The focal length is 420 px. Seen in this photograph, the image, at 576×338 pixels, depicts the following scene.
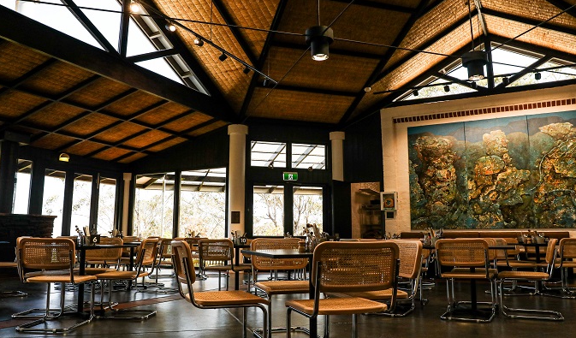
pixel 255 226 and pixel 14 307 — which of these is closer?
pixel 14 307

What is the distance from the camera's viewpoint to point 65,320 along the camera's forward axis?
179 inches

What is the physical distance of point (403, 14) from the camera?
892 cm

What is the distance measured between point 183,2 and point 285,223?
6560 millimetres

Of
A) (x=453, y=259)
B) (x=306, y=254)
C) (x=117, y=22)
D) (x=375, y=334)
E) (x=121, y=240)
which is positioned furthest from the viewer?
(x=117, y=22)

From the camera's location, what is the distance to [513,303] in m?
6.02

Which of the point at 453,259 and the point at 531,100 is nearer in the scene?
the point at 453,259

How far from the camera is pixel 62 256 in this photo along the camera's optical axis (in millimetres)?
4276

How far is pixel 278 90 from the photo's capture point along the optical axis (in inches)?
439

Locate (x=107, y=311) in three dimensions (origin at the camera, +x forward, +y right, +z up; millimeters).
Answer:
(5106, -2211, -1749)

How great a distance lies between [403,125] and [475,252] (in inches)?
322

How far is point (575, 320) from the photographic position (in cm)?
477

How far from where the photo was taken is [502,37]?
454 inches

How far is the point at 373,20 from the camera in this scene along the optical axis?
29.4ft

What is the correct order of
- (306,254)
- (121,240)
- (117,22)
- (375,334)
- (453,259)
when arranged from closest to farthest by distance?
(306,254) < (375,334) < (453,259) < (121,240) < (117,22)

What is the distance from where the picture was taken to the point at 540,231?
10.6m

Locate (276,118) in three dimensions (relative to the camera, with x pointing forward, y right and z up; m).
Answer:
(12.55, -0.36, 1.49)

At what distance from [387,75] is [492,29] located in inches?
117

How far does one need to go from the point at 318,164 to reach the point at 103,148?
6.42 meters

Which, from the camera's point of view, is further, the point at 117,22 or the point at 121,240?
the point at 117,22

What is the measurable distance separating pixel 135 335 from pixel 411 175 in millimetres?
9733

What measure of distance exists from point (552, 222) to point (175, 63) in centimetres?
1011

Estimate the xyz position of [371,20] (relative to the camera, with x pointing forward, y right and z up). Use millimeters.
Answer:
(8971, 1750, 3094)
